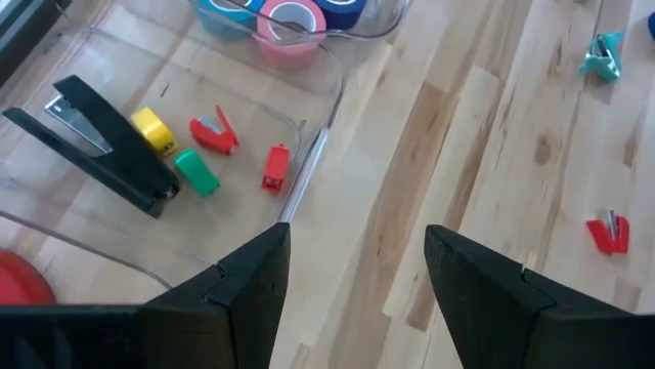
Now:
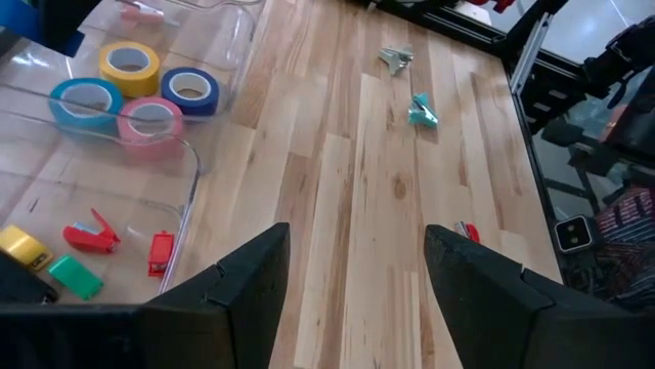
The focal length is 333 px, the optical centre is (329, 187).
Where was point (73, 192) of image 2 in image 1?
[199, 83]
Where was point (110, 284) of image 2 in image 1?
[225, 187]
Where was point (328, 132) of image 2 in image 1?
[474, 65]
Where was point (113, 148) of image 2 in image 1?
[245, 41]
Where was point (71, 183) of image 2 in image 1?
[199, 74]
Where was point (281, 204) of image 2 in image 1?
[404, 141]
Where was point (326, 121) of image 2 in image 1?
[476, 50]
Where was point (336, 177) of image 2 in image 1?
[471, 123]
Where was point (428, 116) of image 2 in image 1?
[610, 65]
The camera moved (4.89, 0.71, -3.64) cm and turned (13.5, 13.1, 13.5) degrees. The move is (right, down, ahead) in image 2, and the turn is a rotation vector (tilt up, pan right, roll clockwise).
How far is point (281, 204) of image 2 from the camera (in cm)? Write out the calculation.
Same point in image 1: (404, 141)
Lens distortion: small
Without the rotation = (404, 141) rotated by (-13.5, -13.1, -13.5) degrees = (323, 213)
Disparity in x = 323 - 281 = 42 px
Pixels from centre = 323 - 329 = -6 px
Depth = (focal length · move right - pixels from centre · move ahead) / disparity = (333 · 4.89 - (-6) · (-3.64)) / 42 = (1628.37 - 21.84) / 42 = 1606.53 / 42 = 38.3 cm
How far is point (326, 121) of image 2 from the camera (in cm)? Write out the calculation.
Same point in image 1: (476, 50)
Lens distortion: small
Without the rotation = (476, 50) rotated by (-13.5, -13.1, -13.5) degrees = (363, 122)
Disparity in x = 363 - 326 = 37 px
Pixels from centre = 363 - 329 = 34 px
Depth = (focal length · move right - pixels from centre · move ahead) / disparity = (333 · 4.89 - 34 · (-3.64)) / 37 = (1628.37 - (-123.76)) / 37 = 1752.13 / 37 = 47.4 cm
